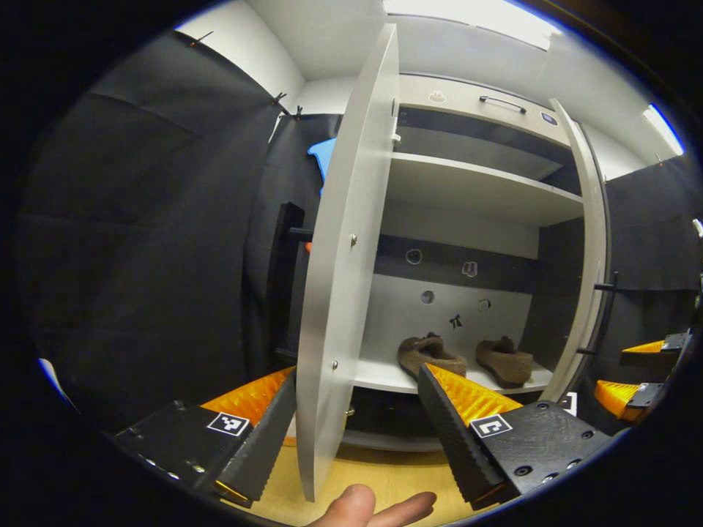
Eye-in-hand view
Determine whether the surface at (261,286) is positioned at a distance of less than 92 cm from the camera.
yep
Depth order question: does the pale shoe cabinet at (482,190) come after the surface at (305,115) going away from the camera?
nope
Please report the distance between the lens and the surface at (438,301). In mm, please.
547 mm
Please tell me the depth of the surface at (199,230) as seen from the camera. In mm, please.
471 mm
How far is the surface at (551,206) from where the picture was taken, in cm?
34.6 cm
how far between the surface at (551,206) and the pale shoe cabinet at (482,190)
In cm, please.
17.1 cm
